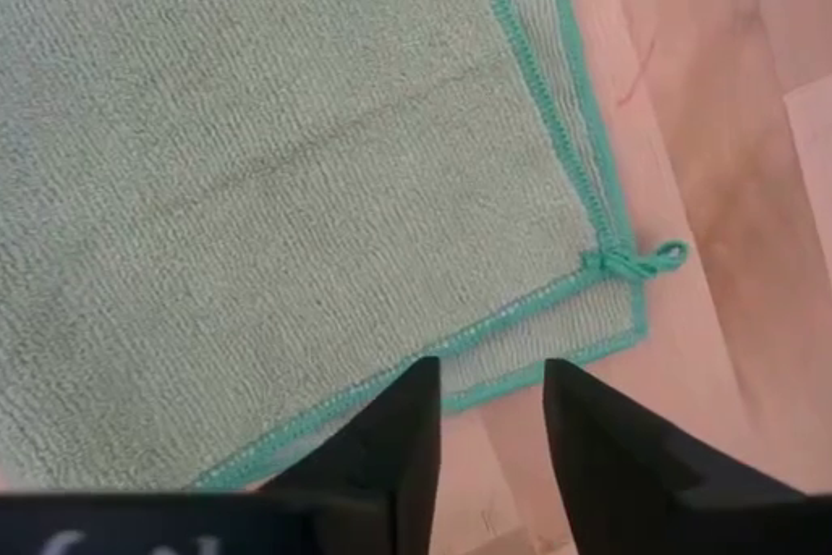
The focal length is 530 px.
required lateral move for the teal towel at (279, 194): left
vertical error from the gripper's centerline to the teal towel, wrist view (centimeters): up 2.6
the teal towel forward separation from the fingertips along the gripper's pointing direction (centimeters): 6.6
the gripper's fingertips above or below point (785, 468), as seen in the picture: above
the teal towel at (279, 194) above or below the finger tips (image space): above
